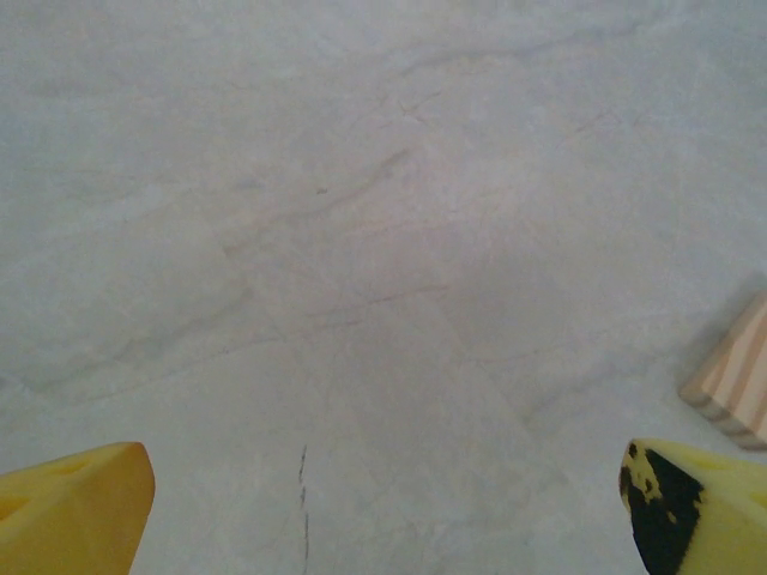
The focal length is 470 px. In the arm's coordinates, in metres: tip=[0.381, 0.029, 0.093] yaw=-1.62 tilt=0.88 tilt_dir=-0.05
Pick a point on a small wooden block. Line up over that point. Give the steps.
Small wooden block: at (734, 383)
Where the gripper would land: (384, 480)
Error right in the image ≈ 0.123 m
Error up in the image ≈ 0.029 m
Image right, in the arm's axes = (cos(yaw), sin(yaw)) = (cos(-1.62), sin(-1.62)) = (-0.049, -0.999)
Image up, in the arm's axes = (-sin(yaw), cos(yaw)) = (0.999, -0.049)
Move = error right × image right + error up × image up = 0.123 × (-0.049, -0.999) + 0.029 × (0.999, -0.049) = (0.023, -0.124) m
Target = tip + move = (0.381, 0.029) + (0.023, -0.124) = (0.404, -0.095) m
Length of the move = √(0.023² + (-0.124)²) = 0.126 m
Lined up before moving (within 0.02 m)? 0.126 ≥ 0.02, so no
